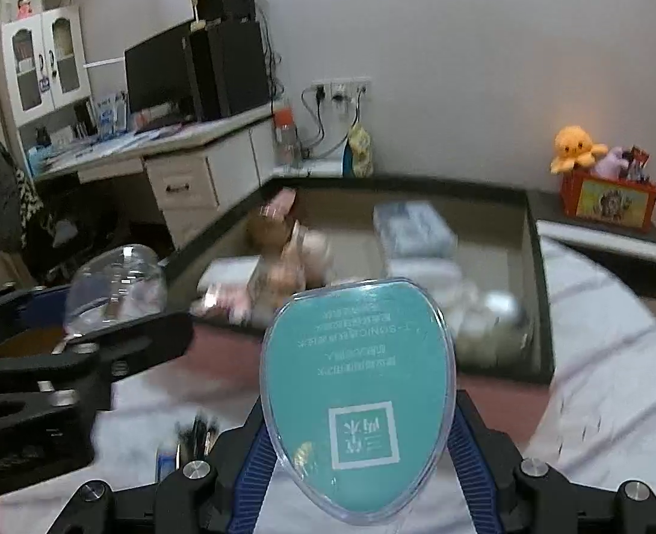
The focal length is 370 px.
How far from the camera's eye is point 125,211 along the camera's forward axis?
231.6 centimetres

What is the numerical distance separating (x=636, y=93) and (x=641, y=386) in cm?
127.3

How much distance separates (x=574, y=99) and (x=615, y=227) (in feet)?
1.508

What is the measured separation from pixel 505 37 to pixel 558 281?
3.682ft

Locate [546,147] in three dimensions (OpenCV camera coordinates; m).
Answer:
(0.760, -0.445, 1.110)

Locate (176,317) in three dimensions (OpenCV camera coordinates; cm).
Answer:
(-5.5, 1.7, 12.6)

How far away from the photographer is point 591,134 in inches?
39.41

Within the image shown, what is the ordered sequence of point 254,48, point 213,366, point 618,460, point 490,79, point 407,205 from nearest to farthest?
point 618,460 → point 213,366 → point 407,205 → point 490,79 → point 254,48

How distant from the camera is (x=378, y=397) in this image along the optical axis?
8.6 cm

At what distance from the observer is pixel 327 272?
12.03 inches

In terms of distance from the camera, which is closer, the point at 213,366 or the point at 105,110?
the point at 213,366

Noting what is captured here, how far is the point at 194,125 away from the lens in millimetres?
1236

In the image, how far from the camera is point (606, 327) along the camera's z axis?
22.1 cm

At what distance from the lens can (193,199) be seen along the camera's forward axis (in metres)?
1.181

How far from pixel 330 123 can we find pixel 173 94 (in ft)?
2.394

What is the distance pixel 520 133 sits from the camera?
1128 mm

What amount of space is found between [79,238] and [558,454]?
6.502 feet

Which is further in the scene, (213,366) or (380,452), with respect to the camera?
(213,366)

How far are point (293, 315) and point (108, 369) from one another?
0.182 ft

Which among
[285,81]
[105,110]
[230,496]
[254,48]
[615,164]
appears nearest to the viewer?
[230,496]

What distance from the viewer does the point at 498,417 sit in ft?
0.536

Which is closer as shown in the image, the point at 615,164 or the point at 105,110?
the point at 615,164

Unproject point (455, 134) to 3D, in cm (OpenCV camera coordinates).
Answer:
(45.0, -49.3, 123.8)
